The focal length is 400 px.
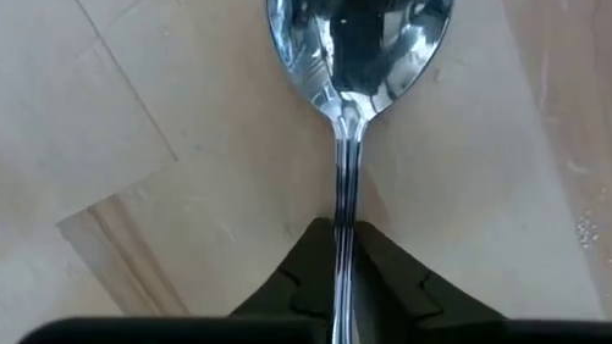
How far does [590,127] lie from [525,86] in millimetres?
20

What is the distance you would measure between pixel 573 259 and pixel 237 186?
3.66 inches

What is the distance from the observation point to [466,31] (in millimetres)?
89

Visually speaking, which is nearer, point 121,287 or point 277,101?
point 277,101

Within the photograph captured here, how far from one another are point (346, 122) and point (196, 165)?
0.04 metres

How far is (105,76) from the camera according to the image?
9.7 cm

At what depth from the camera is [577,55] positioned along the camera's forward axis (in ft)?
0.29

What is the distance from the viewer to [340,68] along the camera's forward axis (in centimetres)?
8.4

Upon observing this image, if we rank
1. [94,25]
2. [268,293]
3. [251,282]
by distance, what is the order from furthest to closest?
[251,282] → [94,25] → [268,293]

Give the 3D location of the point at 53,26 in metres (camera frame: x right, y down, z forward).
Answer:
(-0.060, -0.035, 0.093)

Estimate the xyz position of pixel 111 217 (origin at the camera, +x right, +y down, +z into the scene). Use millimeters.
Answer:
(-54, 13, 110)

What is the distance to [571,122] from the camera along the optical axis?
9.5cm

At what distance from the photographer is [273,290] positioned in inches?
2.60

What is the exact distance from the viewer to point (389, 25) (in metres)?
0.08

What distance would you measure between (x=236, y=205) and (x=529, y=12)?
0.275 feet

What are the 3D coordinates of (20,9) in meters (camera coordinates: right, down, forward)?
(-0.067, -0.038, 0.092)

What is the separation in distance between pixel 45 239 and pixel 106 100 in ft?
0.16

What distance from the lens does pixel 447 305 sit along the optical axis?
0.203 ft

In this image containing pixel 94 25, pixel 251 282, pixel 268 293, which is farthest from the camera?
pixel 251 282

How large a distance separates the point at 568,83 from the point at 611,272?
0.182 ft

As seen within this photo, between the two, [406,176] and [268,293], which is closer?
[268,293]

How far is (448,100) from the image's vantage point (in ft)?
0.31

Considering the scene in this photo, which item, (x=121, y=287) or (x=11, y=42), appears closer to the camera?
(x=11, y=42)
